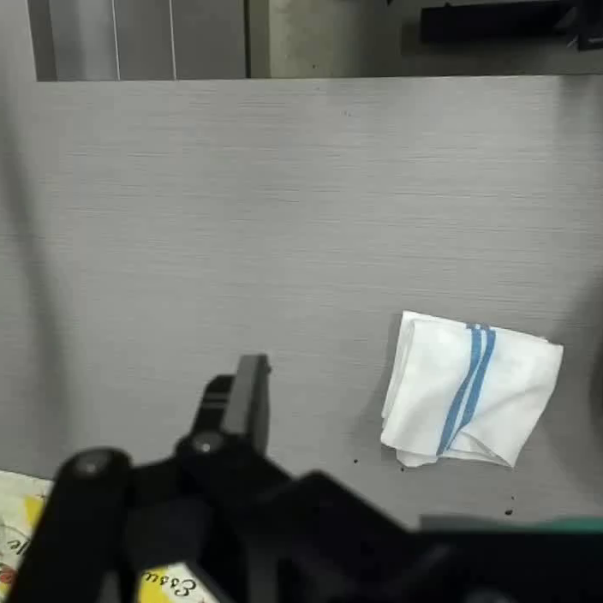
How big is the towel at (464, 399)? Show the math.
True size: about 16.2 cm
Edges: (389, 383), (539, 415)
Size in the image = sqrt((539 - 389)^2 + (415 - 383)^2) = 153 px
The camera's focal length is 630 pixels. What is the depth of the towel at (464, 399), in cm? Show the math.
Depth = focal length * true size / size in the image = 630 * 16.2 / 153 = 66.7 cm
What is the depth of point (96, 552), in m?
0.087
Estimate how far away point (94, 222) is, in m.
0.747
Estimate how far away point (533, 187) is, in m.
0.613
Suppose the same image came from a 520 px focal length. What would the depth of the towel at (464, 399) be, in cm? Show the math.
Depth = focal length * true size / size in the image = 520 * 16.2 / 153 = 55.1 cm
